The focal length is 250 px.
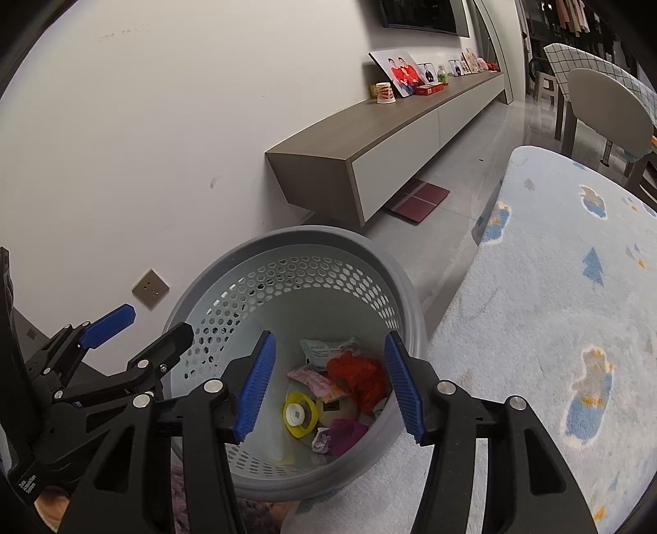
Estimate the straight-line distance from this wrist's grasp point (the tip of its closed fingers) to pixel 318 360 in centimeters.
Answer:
29.1

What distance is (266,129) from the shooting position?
25.32 inches

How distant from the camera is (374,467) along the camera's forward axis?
0.131 metres

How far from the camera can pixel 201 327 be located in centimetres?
27.8

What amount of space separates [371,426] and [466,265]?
728 millimetres

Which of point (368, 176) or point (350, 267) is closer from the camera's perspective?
point (350, 267)

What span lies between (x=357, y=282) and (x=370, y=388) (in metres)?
0.167

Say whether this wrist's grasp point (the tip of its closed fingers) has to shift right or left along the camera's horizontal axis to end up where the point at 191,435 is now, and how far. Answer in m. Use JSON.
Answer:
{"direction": "left", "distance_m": 0.039}

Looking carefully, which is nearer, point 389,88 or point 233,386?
point 233,386

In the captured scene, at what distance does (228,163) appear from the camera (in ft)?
2.017

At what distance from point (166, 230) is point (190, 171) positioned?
0.549ft

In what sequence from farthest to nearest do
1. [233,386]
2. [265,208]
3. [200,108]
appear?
[265,208], [200,108], [233,386]

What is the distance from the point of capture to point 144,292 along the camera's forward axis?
56.2 centimetres

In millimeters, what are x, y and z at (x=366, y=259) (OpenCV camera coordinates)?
(33, -19, 231)

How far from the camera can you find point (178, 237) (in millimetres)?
598

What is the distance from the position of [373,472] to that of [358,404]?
0.228 metres

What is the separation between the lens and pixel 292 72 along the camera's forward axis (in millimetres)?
592

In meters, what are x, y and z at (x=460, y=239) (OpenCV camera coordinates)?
(0.451, -0.141, 0.782)

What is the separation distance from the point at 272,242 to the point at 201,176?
18.45 inches

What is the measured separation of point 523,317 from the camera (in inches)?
6.41

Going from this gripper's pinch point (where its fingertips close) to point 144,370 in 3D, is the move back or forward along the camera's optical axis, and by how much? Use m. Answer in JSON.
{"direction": "back", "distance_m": 0.035}

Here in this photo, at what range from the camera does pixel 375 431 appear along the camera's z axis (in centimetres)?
12.8

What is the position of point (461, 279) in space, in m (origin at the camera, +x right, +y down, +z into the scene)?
(0.401, -0.004, 0.697)

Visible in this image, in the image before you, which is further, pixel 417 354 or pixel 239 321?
pixel 239 321

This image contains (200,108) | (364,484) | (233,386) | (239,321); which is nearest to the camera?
(233,386)

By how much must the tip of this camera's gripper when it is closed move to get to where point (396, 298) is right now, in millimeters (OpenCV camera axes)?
(50, -23, 62)

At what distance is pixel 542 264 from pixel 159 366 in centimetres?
31.8
